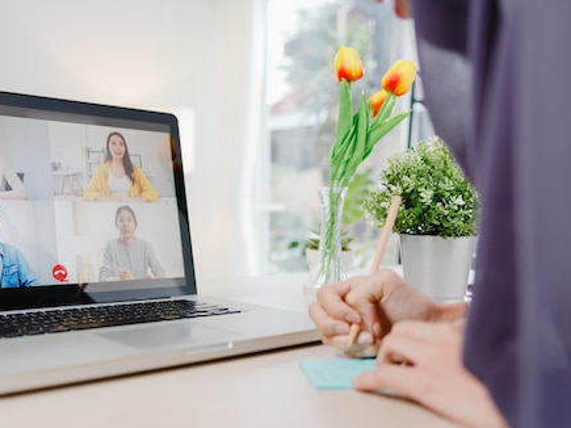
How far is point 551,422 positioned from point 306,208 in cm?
371

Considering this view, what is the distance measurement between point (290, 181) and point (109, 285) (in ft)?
10.6

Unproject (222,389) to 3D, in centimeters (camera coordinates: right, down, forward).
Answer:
(-6, 16, 54)

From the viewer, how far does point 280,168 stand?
406 cm

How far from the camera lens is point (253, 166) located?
3.70m

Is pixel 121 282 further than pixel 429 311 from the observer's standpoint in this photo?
Yes

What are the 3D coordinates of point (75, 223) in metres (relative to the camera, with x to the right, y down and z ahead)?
(-0.31, 0.01, 0.88)

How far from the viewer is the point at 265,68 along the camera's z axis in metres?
3.68

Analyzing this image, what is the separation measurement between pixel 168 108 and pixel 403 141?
4.56ft

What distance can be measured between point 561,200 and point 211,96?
3.66 m

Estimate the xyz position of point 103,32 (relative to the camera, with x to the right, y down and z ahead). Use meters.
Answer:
(-1.01, -1.00, 3.34)

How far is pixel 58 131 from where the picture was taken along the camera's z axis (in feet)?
2.93

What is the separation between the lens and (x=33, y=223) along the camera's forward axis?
2.75ft

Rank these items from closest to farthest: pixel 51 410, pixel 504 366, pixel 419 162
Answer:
pixel 504 366, pixel 51 410, pixel 419 162

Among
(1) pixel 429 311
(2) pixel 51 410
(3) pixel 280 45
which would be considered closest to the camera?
(2) pixel 51 410

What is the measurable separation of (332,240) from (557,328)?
2.24 ft

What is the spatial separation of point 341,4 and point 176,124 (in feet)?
10.3

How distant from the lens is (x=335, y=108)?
4.04 meters

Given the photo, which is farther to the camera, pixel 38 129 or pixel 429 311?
pixel 38 129

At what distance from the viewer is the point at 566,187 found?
0.33 meters

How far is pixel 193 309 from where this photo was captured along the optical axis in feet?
2.71

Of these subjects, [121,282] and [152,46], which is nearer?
[121,282]

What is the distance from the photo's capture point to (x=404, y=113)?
107 cm
